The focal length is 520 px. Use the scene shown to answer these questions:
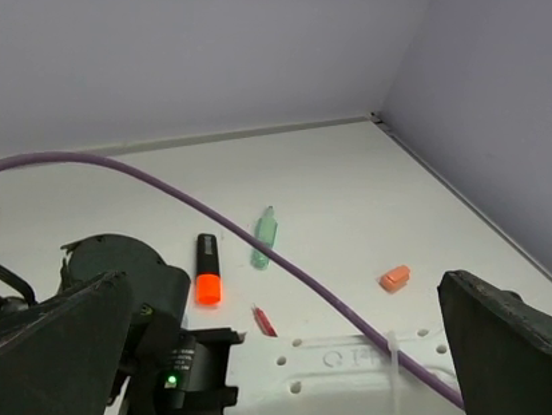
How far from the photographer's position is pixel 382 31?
0.940 meters

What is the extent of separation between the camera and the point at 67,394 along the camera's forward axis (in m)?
0.113

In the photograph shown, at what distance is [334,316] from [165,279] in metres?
0.356

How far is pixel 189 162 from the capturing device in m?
0.769

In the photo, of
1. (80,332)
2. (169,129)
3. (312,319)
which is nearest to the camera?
(80,332)

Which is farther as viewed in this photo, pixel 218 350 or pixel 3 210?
pixel 3 210

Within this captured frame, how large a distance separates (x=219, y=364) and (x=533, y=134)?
71.2 centimetres

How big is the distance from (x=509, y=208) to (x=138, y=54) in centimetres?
65.2

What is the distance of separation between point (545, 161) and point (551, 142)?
0.105 feet

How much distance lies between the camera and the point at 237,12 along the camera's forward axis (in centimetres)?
75.4

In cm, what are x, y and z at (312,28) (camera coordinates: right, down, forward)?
(5.9, -28.7, 84.8)

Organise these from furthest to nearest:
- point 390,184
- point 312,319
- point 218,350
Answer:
point 390,184 > point 312,319 > point 218,350

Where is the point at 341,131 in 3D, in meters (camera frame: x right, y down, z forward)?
(0.122, -0.139, 0.966)

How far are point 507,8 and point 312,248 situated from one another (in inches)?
20.36

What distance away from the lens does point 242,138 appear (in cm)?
86.8

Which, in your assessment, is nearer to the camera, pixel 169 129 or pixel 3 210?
pixel 3 210

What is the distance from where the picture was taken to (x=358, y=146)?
0.944 meters

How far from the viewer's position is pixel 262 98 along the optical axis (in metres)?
0.889

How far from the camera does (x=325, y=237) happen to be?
725mm

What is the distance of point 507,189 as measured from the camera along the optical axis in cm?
89.2

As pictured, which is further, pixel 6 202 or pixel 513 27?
pixel 513 27

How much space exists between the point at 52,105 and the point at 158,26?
0.563ft

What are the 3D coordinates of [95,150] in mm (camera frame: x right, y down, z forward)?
(-256, -80, 760)
